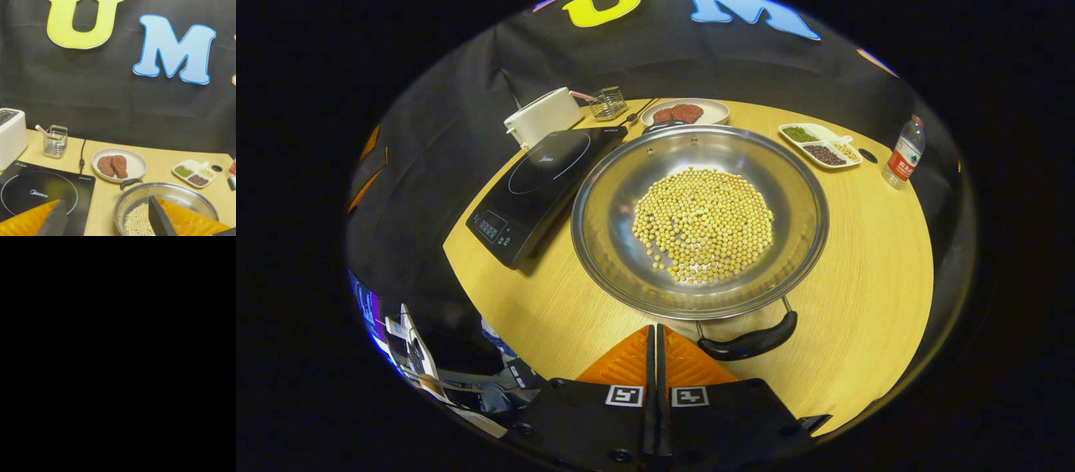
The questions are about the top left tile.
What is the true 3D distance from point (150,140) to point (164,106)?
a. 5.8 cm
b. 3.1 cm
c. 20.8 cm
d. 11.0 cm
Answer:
c
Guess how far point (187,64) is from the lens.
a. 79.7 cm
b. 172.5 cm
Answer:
a
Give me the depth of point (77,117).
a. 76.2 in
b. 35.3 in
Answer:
b
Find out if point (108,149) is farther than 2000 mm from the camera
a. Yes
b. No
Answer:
b
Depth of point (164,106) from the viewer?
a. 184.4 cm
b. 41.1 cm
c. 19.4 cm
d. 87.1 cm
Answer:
d
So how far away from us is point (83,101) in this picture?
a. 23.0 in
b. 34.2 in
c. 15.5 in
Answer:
b
